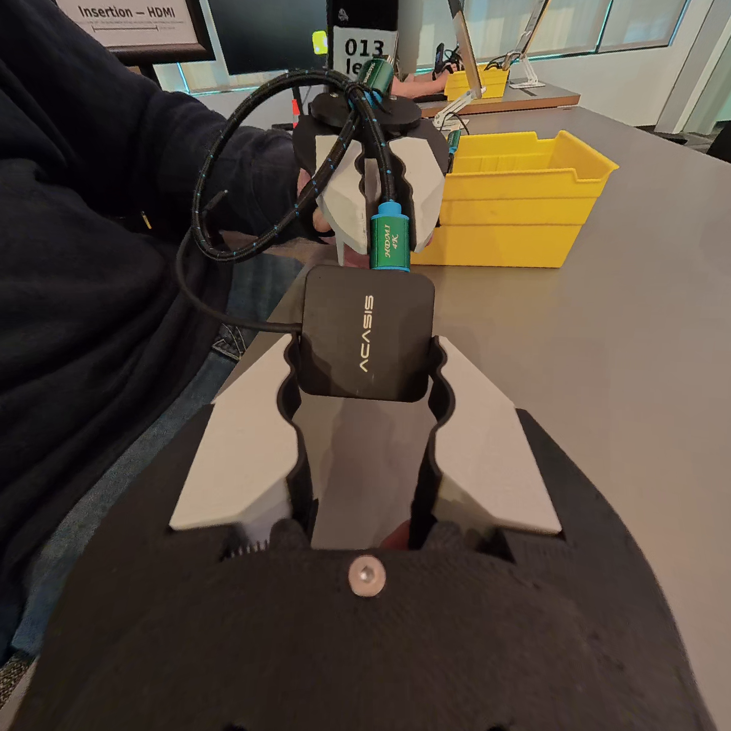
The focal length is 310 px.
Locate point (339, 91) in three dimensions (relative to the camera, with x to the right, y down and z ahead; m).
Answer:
(-0.017, -0.181, 0.203)

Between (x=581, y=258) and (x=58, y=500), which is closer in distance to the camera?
(x=58, y=500)

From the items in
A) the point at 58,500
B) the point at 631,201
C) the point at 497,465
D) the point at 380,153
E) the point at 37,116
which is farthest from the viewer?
the point at 631,201

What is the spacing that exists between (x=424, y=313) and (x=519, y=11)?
17.426ft

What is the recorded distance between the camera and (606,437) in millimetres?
198

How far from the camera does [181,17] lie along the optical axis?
548 mm

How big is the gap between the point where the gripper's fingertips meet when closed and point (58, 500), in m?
0.25

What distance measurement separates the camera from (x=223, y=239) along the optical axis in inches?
16.48

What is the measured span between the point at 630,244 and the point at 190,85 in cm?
529.6

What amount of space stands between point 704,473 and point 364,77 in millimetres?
307

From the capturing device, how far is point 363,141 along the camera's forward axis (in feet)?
0.62

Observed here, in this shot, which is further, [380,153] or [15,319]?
[15,319]

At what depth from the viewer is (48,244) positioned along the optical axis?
21.7 cm

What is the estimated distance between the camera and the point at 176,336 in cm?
27.9

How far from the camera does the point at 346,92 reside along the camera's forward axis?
5.86 inches

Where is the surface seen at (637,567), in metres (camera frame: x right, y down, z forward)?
(0.049, 0.036, 0.055)

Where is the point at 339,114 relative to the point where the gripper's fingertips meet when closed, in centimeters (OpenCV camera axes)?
(-1.6, -14.0, 3.6)

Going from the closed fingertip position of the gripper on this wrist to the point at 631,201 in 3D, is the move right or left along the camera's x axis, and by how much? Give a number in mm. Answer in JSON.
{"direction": "right", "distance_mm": 422}

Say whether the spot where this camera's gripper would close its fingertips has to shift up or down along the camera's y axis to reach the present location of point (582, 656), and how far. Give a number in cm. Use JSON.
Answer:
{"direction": "down", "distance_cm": 5.5}

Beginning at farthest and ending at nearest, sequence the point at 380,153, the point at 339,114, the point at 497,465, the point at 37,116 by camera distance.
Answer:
the point at 37,116 → the point at 339,114 → the point at 380,153 → the point at 497,465

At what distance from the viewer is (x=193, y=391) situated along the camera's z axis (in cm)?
28.4

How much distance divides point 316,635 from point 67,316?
274 mm

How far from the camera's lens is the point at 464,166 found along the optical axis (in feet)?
1.50

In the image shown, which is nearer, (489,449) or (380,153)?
(489,449)

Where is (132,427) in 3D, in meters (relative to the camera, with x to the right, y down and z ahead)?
(-0.190, 0.051, 0.251)

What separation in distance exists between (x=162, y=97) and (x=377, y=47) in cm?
25.4

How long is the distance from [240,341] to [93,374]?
0.419 ft
